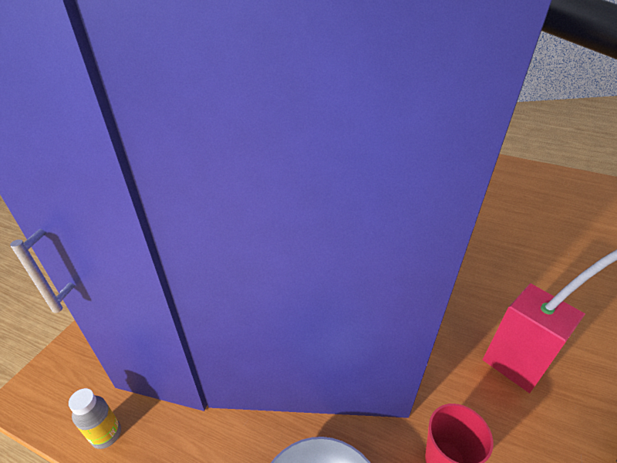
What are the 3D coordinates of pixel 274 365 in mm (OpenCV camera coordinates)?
(-46, 180, 551)

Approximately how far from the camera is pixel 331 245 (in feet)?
1.328

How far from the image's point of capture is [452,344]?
727 mm

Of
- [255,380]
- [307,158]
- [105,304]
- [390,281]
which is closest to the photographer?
[307,158]

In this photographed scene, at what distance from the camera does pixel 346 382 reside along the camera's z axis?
569mm

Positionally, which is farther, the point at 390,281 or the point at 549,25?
the point at 549,25

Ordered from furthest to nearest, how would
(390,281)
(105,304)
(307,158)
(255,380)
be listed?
(255,380), (105,304), (390,281), (307,158)

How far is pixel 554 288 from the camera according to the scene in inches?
32.55

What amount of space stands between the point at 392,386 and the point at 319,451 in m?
0.133

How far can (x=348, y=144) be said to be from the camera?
33.2 centimetres

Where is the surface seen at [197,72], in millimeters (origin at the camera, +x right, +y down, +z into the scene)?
(-82, -117, 300)

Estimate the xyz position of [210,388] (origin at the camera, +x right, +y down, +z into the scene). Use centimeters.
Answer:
(-14.3, 23.0, 60.0)

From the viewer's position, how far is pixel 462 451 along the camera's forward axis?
57.9cm

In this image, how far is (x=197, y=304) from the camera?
0.475 meters

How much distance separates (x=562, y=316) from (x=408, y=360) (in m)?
0.253

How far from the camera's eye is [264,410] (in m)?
0.635

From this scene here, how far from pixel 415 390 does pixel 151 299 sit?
37.5cm

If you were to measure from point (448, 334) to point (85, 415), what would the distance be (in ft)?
1.930

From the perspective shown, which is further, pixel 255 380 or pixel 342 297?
pixel 255 380

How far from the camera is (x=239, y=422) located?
0.622 m

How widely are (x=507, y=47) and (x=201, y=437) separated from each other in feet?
2.016

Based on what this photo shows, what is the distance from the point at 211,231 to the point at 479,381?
1.725 feet
